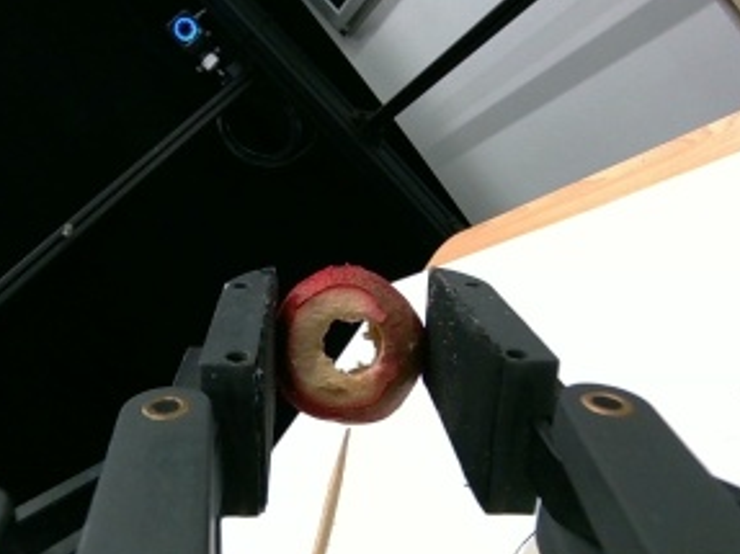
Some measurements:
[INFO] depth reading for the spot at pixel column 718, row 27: 132 centimetres
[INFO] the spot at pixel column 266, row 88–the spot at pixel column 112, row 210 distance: 53 centimetres
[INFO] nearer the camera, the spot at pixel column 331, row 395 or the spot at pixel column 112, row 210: the spot at pixel column 331, row 395
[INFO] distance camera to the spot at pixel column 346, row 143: 146 centimetres
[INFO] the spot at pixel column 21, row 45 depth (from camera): 115 centimetres
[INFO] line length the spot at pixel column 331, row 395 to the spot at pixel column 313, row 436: 41 centimetres
